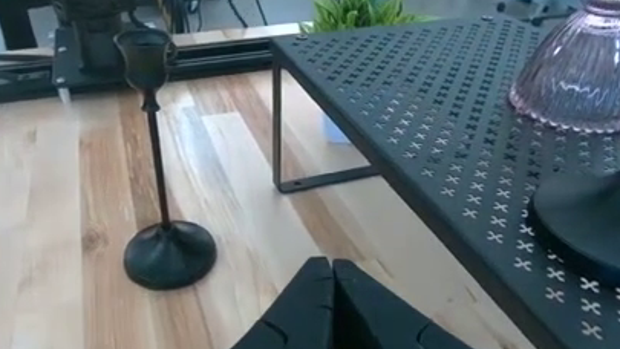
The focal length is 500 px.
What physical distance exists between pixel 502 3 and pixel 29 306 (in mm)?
4093

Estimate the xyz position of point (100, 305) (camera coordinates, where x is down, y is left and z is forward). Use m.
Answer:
(0.089, 0.143, 0.328)

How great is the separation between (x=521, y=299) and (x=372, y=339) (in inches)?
4.83

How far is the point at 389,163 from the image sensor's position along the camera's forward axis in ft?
0.80

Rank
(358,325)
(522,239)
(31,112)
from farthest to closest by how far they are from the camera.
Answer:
(31,112) → (522,239) → (358,325)

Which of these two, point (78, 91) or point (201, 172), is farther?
point (78, 91)

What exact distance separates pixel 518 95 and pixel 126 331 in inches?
10.99

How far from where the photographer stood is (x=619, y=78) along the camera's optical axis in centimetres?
27.2

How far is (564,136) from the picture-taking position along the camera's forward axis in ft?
0.88

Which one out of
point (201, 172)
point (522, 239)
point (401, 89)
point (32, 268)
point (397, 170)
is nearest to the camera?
point (522, 239)

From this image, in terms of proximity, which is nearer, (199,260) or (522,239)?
(522,239)

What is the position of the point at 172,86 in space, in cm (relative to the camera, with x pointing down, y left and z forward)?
(-11.0, 17.3, 62.3)

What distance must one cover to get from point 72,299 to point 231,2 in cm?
351.6

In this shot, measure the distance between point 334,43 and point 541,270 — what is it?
239 mm

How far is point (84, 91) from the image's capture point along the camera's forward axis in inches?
23.13

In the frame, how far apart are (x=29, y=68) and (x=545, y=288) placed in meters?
0.62

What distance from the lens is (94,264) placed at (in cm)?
36.0

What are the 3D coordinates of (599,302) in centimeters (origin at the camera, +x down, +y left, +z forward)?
(4.3, -9.8, 17.2)

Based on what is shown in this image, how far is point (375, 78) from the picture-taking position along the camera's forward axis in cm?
32.2

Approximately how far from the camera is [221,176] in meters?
0.46

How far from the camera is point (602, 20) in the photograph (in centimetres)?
27.3

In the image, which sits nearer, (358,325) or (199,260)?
(358,325)

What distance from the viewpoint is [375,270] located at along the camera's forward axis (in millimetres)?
372
